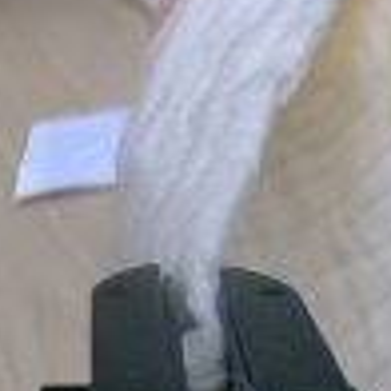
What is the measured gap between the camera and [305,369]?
8.4cm

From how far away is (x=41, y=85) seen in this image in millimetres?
246

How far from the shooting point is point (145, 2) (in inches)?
10.41

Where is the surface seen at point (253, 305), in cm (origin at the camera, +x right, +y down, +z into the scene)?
(0.6, 1.2, 9.8)

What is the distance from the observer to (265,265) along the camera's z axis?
0.174 m

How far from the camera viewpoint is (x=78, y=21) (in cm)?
26.6

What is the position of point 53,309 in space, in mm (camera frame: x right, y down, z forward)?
(-31, 25, 188)

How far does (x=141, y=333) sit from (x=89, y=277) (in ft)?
0.339

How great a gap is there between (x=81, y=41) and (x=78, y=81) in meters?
0.019

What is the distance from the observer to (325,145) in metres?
0.191

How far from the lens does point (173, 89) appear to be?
0.554 feet

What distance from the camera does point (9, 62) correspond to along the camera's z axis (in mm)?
259

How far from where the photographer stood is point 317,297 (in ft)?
0.552

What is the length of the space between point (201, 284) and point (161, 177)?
0.134 ft

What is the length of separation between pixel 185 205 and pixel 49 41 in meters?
0.141

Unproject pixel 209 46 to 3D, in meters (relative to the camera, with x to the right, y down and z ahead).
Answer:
(0.002, -0.029, 0.177)
